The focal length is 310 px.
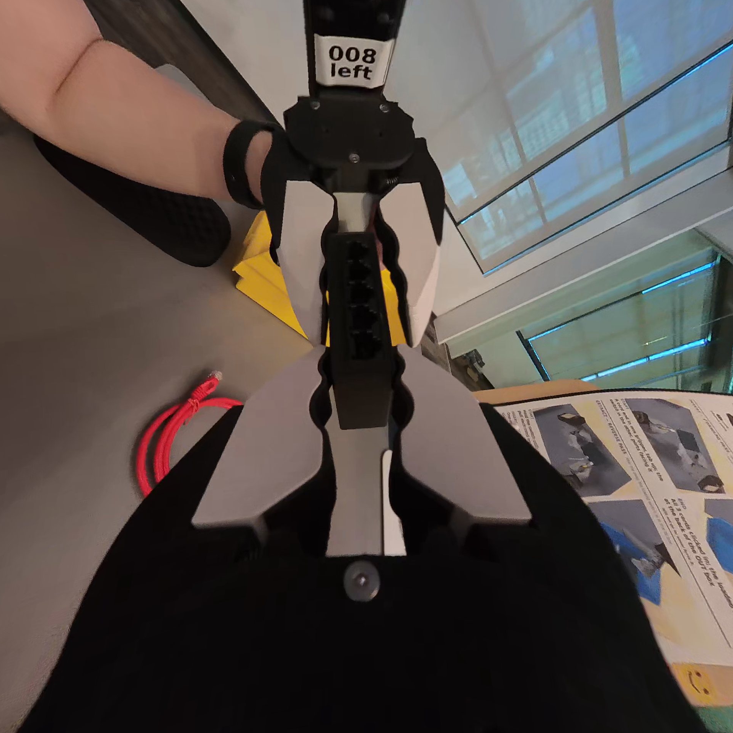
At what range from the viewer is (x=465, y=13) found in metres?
1.962

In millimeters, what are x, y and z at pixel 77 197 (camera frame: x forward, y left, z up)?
(298, 279, 164)

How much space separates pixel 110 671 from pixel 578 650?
6.4cm

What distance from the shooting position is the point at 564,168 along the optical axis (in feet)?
8.703

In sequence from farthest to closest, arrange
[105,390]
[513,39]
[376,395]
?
[513,39]
[105,390]
[376,395]

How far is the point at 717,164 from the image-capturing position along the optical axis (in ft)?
8.336

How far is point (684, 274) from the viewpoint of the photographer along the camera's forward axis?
3459mm

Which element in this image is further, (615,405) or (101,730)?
(615,405)

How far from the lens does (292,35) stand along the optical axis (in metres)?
1.967

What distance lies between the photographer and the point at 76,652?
46mm

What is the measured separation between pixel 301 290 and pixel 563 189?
3556 mm

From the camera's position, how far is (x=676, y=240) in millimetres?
2793

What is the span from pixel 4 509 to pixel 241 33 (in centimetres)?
288.9

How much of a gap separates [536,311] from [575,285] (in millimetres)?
428

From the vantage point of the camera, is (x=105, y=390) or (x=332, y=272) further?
(x=105, y=390)

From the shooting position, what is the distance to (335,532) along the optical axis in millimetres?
393

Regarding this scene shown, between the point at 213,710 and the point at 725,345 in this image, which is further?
the point at 725,345

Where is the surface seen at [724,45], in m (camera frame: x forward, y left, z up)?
(2.058, -2.395, 2.149)

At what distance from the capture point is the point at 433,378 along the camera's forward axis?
0.347ft

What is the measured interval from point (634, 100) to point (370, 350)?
3.554 m

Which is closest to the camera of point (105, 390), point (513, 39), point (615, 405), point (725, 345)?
point (105, 390)

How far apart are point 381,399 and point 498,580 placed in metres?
0.079

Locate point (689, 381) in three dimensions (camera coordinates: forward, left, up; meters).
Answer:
(4.953, -5.194, -0.233)
